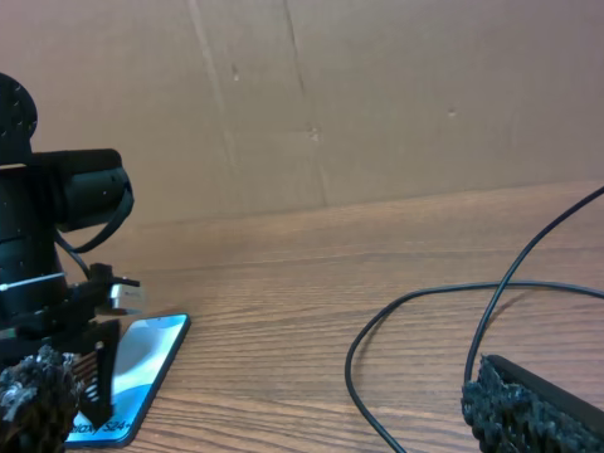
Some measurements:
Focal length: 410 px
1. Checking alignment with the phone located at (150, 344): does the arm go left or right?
Left.
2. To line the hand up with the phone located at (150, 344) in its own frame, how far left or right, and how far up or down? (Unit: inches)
Left 5.4 in, then down 8.7 in.
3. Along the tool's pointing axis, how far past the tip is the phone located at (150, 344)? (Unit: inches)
Approximately 10.5 in.
